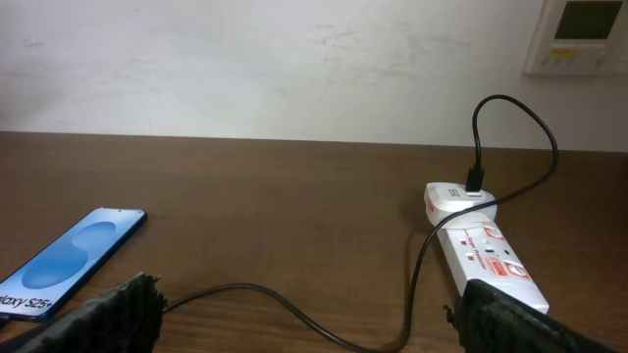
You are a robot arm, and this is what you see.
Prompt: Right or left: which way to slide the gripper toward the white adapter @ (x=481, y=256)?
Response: Right

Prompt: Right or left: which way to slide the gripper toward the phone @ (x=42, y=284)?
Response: Left

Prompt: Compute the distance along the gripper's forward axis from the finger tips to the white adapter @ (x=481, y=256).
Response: 18.0 centimetres

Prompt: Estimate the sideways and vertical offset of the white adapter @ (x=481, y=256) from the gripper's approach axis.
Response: 16.6 centimetres to the right, then 13.1 centimetres down

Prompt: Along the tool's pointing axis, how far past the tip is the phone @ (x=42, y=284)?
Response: 15.5 centimetres

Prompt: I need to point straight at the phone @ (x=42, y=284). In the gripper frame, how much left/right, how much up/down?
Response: 25.6 centimetres to the left, then 14.8 centimetres down

